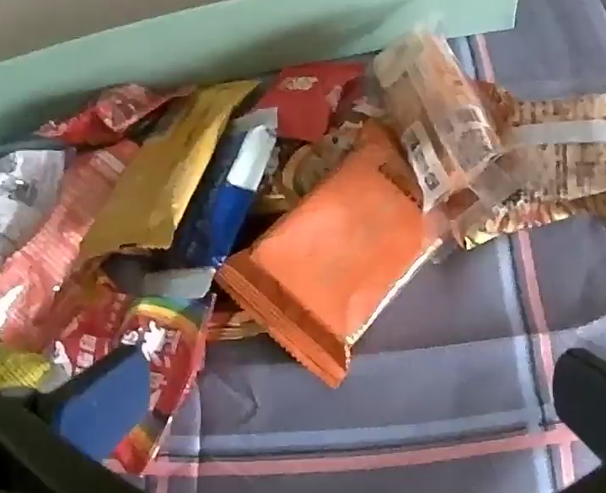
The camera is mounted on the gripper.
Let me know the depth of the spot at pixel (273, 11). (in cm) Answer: Approximately 31.1 cm
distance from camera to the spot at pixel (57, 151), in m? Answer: Approximately 0.319 m
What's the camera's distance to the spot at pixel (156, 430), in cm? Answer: Approximately 24.3 cm
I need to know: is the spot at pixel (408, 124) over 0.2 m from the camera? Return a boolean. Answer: True
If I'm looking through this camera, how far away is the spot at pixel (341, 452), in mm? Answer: Approximately 246 mm
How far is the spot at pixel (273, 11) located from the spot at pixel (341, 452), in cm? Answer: Approximately 21.9 cm
